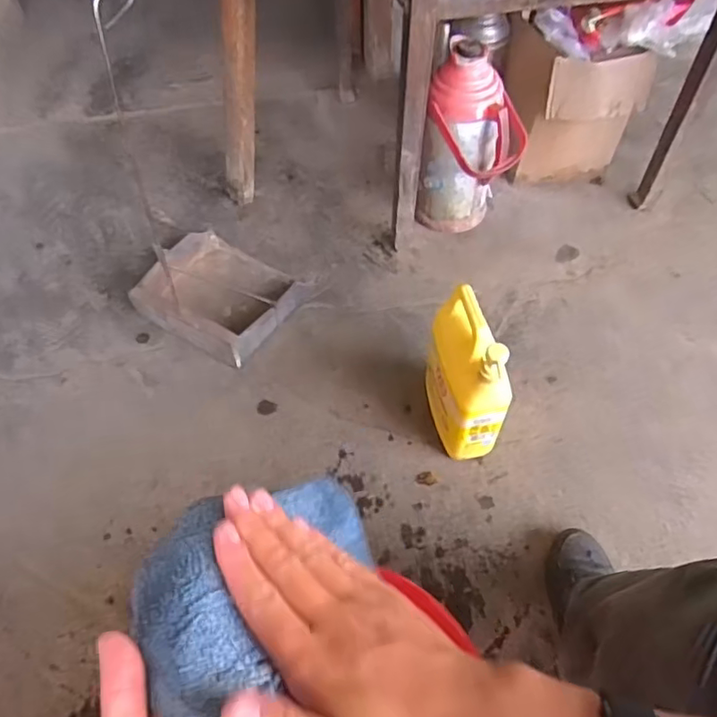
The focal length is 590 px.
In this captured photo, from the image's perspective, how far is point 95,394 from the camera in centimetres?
106.8

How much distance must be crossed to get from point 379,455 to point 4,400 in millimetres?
675

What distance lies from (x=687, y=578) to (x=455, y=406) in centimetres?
46.1

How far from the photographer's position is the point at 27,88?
1.571 metres

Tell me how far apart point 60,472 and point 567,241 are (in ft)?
3.435

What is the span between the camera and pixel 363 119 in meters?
1.537

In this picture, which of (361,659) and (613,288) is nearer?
(361,659)

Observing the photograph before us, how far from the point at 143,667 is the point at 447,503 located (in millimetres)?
689

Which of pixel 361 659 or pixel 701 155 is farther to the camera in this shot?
pixel 701 155

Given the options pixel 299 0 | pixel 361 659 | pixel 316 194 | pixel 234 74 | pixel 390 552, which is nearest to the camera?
pixel 361 659

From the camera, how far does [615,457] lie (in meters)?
0.965

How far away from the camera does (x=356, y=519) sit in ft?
1.320

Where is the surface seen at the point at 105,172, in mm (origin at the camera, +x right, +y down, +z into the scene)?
(-592, -433, 1389)

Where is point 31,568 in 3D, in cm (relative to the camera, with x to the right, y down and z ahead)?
(-50.0, 32.1, 91.0)

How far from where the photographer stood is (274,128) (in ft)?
4.868

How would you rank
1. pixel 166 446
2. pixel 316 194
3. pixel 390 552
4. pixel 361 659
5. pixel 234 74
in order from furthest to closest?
pixel 316 194
pixel 234 74
pixel 166 446
pixel 390 552
pixel 361 659

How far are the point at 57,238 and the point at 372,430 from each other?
827 millimetres

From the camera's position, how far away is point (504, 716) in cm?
28.6

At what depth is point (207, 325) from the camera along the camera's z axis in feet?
3.501

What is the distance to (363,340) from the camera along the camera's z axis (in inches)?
43.83

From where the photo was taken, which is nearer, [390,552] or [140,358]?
[390,552]

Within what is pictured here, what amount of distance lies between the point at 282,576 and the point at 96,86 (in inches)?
65.65

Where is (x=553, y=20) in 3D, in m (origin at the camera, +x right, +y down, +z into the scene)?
(0.358, -0.619, 1.089)
